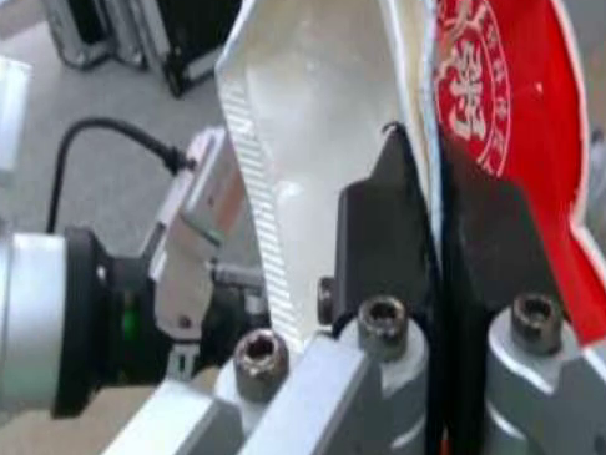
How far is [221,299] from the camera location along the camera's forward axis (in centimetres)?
30.0

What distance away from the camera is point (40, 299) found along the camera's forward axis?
0.874ft

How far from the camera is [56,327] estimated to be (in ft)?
0.88

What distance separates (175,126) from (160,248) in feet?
4.25

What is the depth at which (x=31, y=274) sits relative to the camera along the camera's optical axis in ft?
0.88

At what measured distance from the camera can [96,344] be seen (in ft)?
0.92

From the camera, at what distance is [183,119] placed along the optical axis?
154.8 centimetres

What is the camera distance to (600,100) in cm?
102.8

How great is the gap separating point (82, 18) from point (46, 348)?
1.85m

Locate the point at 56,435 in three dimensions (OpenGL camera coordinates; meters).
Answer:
(-0.339, -0.215, -0.899)

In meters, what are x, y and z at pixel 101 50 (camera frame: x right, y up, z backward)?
(-0.643, 0.433, -2.001)

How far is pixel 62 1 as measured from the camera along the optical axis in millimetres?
1918
